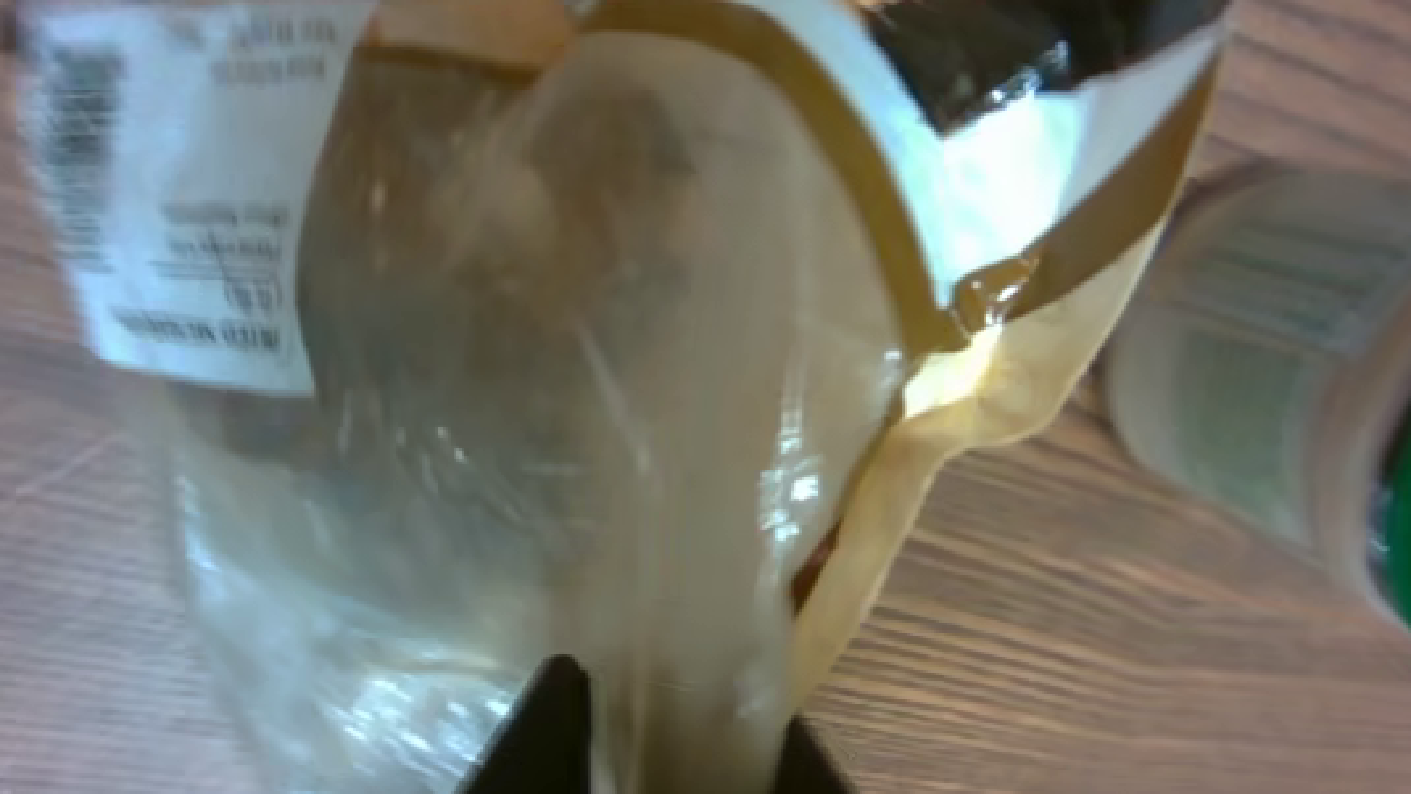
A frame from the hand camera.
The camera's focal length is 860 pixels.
Question: In the photo, is the jar at (1320, 354) right or left of the white barcode label at (183, 93)? Return JSON.
Answer: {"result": "right"}

Question: In the wrist camera image, which vertical direction is the jar at (1320, 354) from the white barcode label at (183, 93)? Reply with down or up. Return JSON.
Answer: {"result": "down"}

